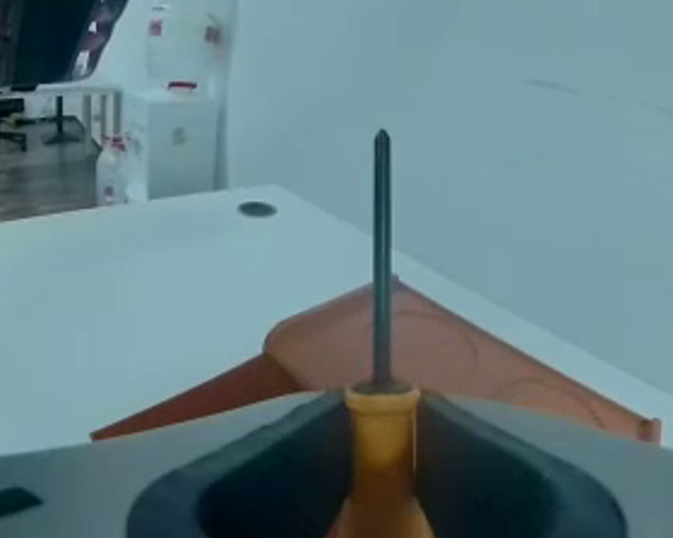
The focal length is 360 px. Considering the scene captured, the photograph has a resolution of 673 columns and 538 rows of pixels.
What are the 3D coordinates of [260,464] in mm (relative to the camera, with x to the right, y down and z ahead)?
(-17, 44, 78)

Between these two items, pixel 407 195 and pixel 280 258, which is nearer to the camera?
pixel 280 258

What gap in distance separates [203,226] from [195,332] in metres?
0.236

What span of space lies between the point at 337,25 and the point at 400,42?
0.225 m

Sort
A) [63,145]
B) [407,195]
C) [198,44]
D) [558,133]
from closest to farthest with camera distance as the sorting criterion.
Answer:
[558,133]
[407,195]
[198,44]
[63,145]

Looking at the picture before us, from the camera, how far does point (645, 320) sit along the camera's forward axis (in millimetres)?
507

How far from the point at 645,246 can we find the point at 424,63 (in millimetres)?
577

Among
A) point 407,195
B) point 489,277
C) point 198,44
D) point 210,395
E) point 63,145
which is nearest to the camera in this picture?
point 210,395

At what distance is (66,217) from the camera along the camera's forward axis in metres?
0.508

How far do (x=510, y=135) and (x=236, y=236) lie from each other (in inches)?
20.60

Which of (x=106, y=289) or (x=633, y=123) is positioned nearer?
(x=106, y=289)

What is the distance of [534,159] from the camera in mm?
583

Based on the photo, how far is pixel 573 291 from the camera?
596 mm

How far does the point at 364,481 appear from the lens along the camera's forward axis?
0.104 m

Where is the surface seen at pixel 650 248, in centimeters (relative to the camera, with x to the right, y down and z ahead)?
(52.1, -1.7, 47.4)

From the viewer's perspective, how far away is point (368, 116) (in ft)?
2.754

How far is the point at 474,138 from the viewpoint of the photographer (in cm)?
65.8

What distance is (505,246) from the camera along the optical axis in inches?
26.53

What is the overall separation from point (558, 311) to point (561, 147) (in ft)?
1.035

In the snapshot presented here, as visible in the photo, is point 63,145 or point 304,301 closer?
point 304,301

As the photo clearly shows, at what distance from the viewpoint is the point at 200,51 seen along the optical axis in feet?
3.931

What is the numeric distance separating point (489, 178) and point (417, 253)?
25.5 centimetres

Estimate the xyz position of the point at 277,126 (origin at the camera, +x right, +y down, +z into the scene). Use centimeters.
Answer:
(-20.1, -45.8, 112.0)
